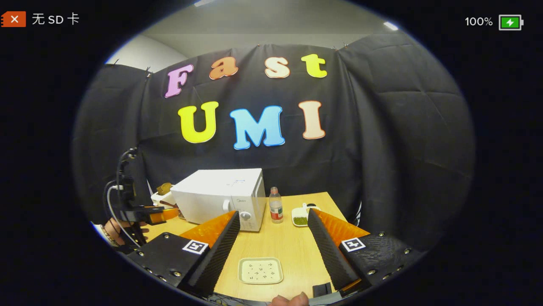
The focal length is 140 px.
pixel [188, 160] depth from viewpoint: 840 mm
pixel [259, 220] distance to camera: 535 mm
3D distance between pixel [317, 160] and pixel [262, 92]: 615 mm
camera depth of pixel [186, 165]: 845 mm
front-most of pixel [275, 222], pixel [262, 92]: pixel [275, 222]
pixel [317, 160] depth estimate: 862 mm
